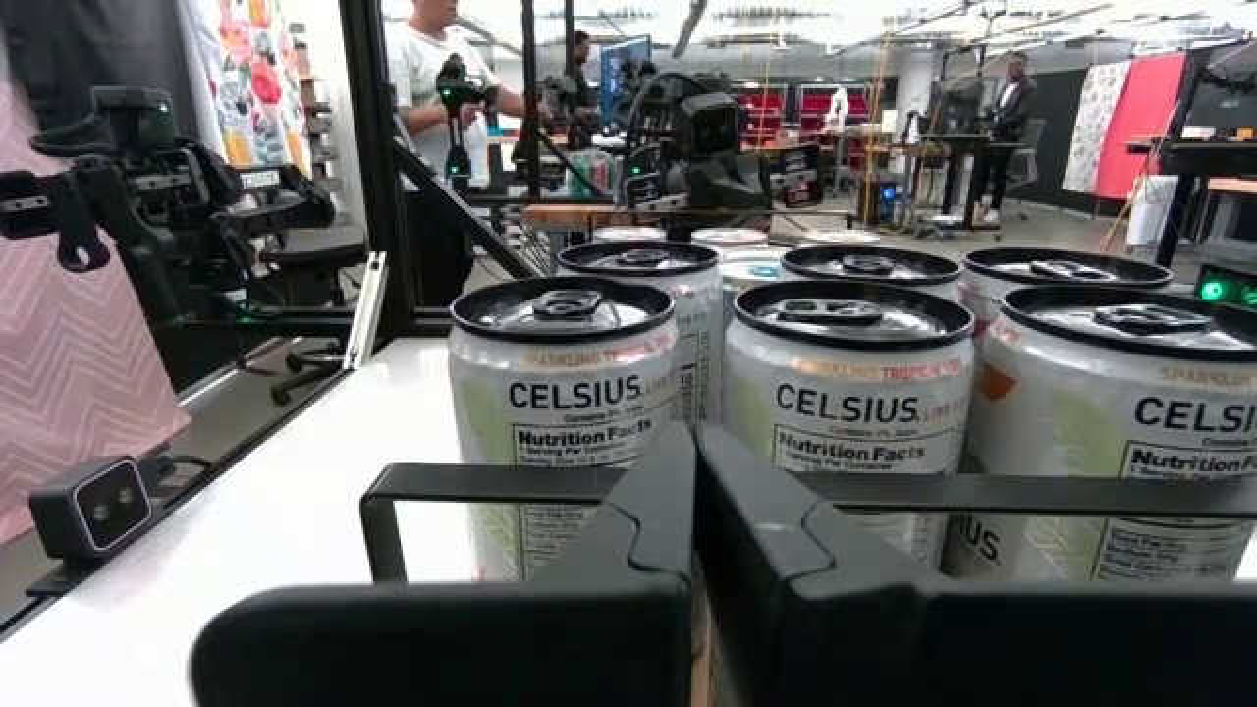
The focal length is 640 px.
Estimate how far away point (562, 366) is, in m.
0.13
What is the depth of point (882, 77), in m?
4.76
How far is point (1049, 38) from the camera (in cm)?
461.1
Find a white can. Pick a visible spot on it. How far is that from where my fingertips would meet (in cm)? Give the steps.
Where the fingertips would meet: at (684, 463), depth: about 10.9 cm
White can: at (849, 354), depth: about 13.3 cm
Forward = object depth - fingertip depth = 13.3 - 10.9 = 2.4 cm
Right of the fingertips: about 3.7 cm
Down from the fingertips: about -1.9 cm
Distance = sqrt(forward^2 + right^2 + down^2) = sqrt(2.4^2 + 3.7^2 + (-1.9)^2) = 4.8 cm
